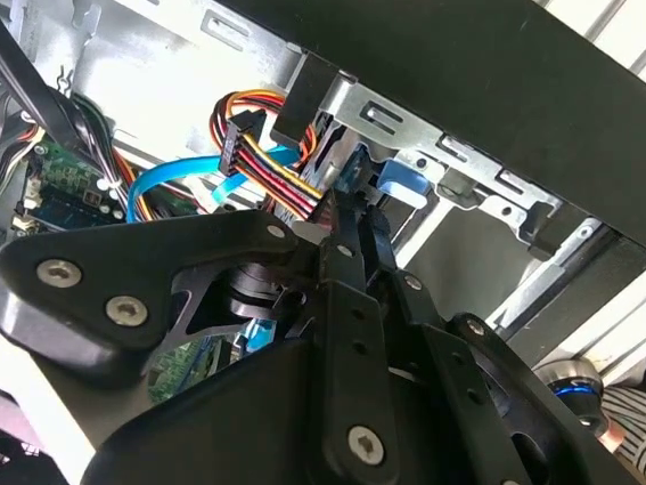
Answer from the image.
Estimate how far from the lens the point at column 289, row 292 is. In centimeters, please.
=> 10.8 cm
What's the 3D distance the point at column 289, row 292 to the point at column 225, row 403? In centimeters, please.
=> 4.3 cm
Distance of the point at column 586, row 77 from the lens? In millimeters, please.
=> 116 mm
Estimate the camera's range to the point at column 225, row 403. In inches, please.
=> 2.7 in
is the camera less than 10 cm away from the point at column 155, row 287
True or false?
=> true
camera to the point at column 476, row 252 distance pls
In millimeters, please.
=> 223 mm
